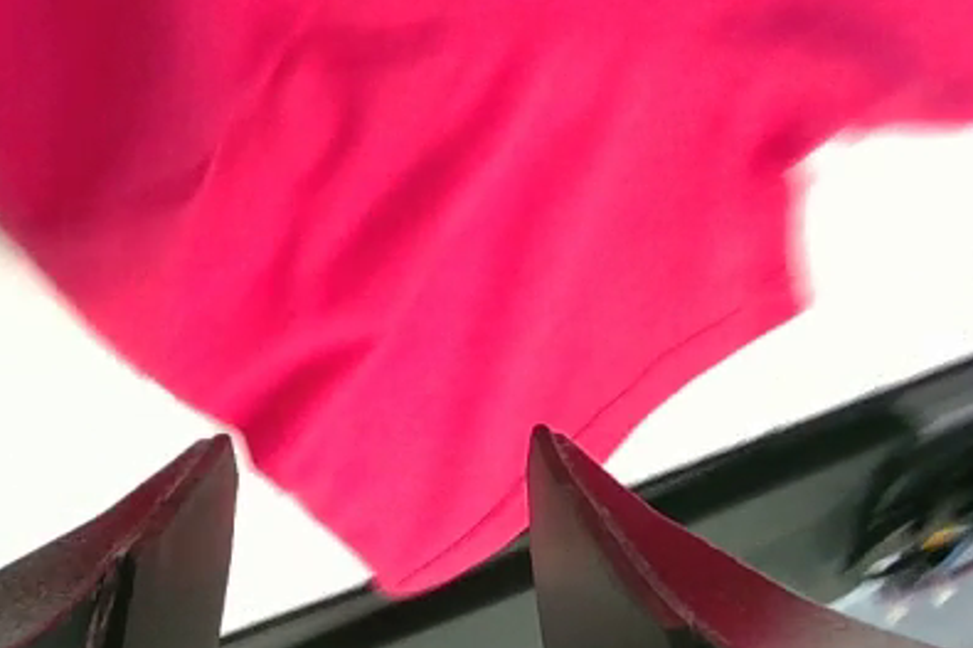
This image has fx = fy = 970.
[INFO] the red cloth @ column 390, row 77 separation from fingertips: 76 mm
